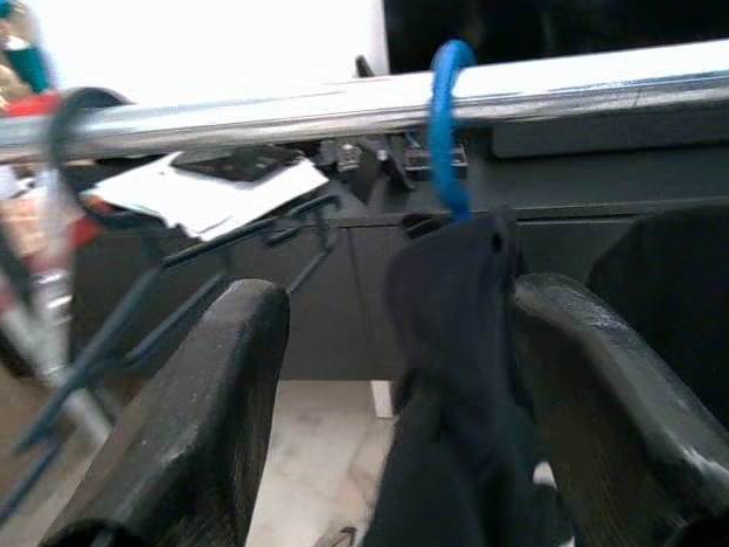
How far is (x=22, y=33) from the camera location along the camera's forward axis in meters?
0.96

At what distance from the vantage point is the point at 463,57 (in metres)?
0.15

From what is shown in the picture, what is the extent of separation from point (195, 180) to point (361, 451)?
0.63 metres

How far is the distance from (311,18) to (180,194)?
43.2cm

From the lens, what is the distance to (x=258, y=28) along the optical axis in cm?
90.1

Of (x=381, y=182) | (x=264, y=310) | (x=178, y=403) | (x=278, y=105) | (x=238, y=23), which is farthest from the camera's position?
(x=238, y=23)

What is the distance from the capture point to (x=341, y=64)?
0.92 metres

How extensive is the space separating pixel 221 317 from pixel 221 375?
0.054 feet

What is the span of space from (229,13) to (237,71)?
10.6 cm

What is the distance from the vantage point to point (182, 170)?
0.81m

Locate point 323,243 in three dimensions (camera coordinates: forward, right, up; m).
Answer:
(0.686, -0.060, 0.044)

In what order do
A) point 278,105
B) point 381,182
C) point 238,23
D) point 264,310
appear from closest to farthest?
point 264,310 < point 278,105 < point 381,182 < point 238,23

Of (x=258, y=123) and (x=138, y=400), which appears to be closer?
(x=138, y=400)

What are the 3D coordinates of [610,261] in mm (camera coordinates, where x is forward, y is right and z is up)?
(309, 164, 8)

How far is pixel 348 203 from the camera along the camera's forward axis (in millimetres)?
681

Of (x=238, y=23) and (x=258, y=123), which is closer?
(x=258, y=123)

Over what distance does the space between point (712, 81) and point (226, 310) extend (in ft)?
0.50

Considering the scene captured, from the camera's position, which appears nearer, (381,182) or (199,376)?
(199,376)

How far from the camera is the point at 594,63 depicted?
142mm

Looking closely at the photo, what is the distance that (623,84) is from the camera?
0.14 metres

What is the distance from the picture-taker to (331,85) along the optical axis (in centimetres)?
16.2

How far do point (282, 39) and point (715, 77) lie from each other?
904 millimetres

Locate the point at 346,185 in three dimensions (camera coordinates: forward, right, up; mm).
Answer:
(734, -28, 138)
